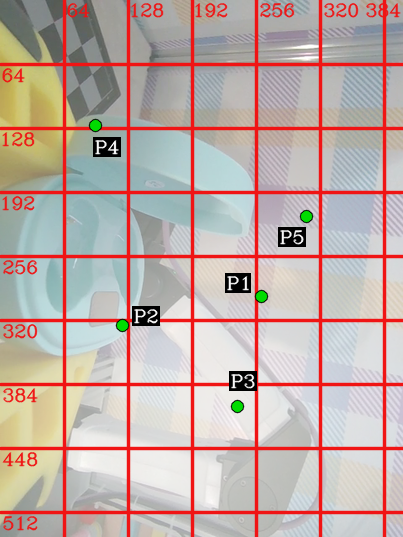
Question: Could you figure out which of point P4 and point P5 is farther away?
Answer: point P5

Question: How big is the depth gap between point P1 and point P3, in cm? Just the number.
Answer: 34.7

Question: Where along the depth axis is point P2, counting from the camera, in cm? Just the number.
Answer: 9.4

